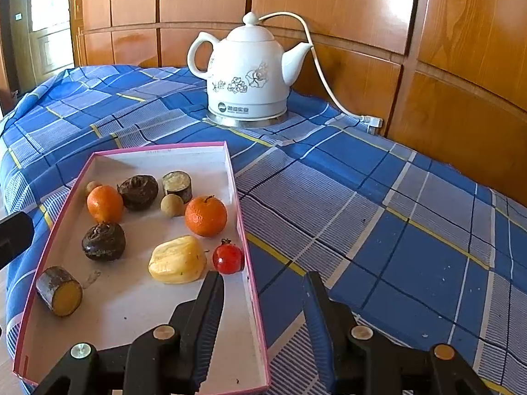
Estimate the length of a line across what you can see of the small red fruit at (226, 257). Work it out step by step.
True size: about 2.8 cm
Edge pixels: (215, 249), (241, 269)
Apparent size = sqrt((241 - 215)^2 + (269 - 249)^2) = 33 px
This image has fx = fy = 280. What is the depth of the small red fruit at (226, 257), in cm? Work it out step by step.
Distance = focal length * true size / apparent size = 280 * 2.8 / 33 = 23.8 cm
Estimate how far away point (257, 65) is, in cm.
41.5
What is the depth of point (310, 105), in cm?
57.8
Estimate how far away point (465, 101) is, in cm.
38.7
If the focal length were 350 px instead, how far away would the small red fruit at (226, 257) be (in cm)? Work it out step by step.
Distance = focal length * true size / apparent size = 350 * 2.8 / 33 = 29.7 cm
